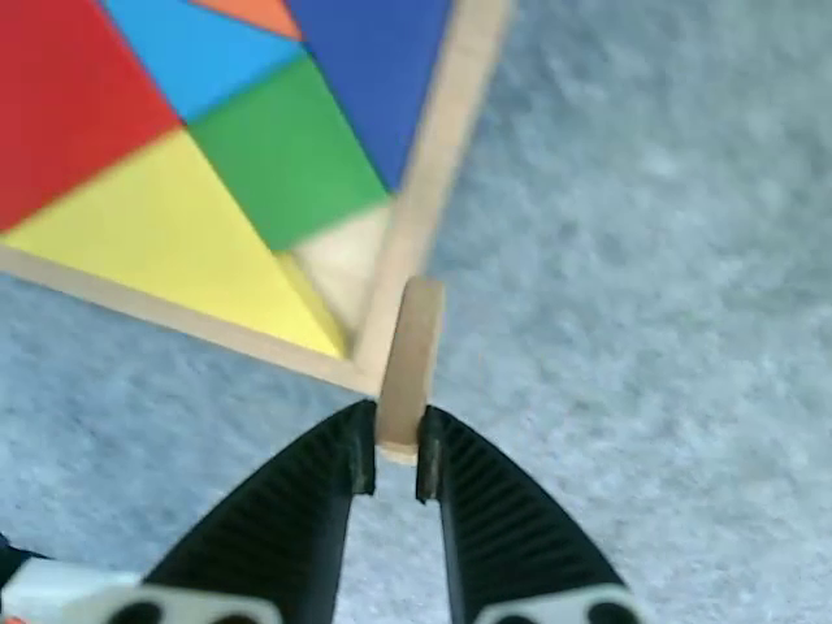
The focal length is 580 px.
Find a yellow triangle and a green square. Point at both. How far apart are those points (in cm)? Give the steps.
Yellow triangle: at (154, 226), depth ~ 15.1 cm
Green square: at (281, 146), depth ~ 13.5 cm
Difference across the image ~ 4.0 cm
Depth difference = 15.1 - 13.5 = 1.6 cm
Total distance = sqrt(difference across the image**2 + depth difference**2) = sqrt(4.0**2 + 1.6**2) = 4.3 cm
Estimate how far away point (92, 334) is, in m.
0.184
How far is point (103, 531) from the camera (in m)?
0.232
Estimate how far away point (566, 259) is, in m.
0.150
